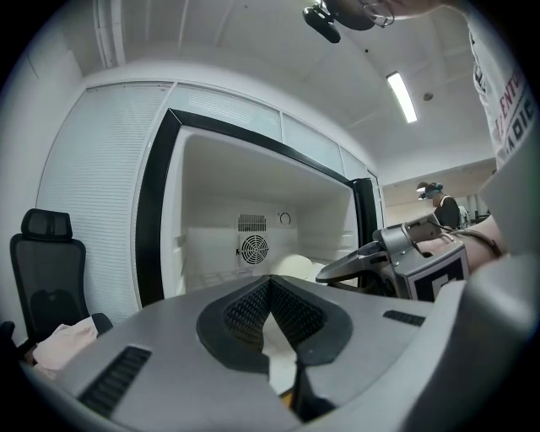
(1) Distance of the point at 218,112 from the lens?
[a] 83 cm [b] 131 cm
Solution: [a] 83 cm
(2) Let me know the depth of the point at 365,153.
[a] 135 cm [b] 224 cm
Solution: [b] 224 cm
(3) Which is farther away in this picture, the point at 238,269 or the point at 179,249?
[a] the point at 238,269 [b] the point at 179,249
Solution: [a] the point at 238,269
